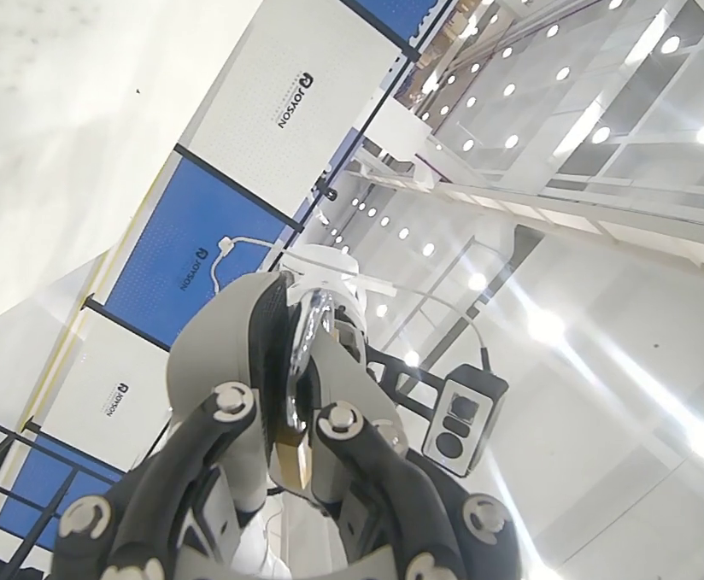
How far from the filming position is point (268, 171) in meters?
3.153

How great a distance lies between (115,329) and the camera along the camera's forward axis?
349.3cm

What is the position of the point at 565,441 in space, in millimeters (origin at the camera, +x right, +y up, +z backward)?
(3805, -2707, -7575)

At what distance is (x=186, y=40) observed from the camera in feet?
1.374

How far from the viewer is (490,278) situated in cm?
919.9

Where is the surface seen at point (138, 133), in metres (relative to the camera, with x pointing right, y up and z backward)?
(-0.250, 0.186, -0.460)

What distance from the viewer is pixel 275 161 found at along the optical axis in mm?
3132

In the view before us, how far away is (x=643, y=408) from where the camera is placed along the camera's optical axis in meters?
7.063

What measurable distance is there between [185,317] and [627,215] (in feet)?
23.177

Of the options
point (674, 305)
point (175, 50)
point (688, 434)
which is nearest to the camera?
point (175, 50)

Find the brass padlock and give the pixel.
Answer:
(296, 466)

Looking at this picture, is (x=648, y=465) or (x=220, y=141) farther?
(x=648, y=465)

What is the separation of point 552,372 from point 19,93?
9.005m

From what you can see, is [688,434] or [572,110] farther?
[572,110]

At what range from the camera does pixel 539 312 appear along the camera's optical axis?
8650mm

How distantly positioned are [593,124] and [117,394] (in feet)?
29.138

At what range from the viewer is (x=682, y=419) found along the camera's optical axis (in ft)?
21.968

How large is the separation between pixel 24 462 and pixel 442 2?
561.6 centimetres
